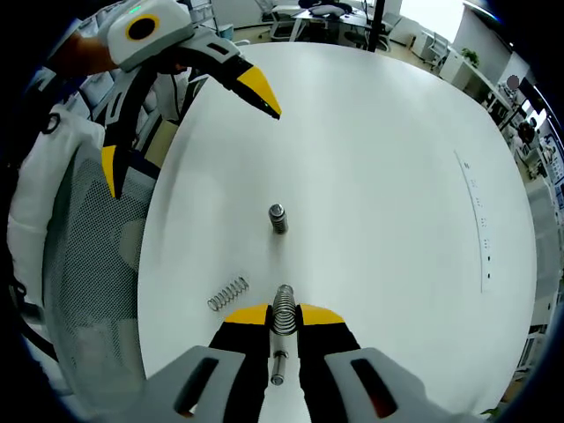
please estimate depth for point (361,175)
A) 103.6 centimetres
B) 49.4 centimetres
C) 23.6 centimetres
C) 23.6 centimetres
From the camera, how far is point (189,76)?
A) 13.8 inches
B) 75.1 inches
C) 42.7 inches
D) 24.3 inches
D) 24.3 inches
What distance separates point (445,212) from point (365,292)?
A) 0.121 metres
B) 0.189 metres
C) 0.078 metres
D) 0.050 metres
B) 0.189 metres
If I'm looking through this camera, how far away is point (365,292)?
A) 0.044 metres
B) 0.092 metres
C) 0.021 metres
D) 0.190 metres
D) 0.190 metres
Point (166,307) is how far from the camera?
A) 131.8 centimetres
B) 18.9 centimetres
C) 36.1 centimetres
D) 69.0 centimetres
B) 18.9 centimetres
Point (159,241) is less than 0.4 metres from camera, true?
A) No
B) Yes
B) Yes
